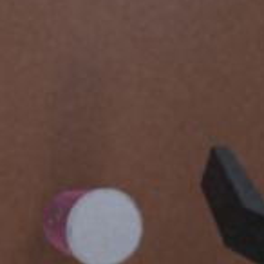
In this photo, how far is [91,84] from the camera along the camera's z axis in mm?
448

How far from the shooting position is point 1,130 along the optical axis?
1.307 ft

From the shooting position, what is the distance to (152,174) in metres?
0.459

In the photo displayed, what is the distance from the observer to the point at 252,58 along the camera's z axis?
21.85 inches

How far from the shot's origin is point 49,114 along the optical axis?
42.3cm

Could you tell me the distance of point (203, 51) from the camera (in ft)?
1.709

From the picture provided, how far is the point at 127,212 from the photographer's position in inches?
12.22
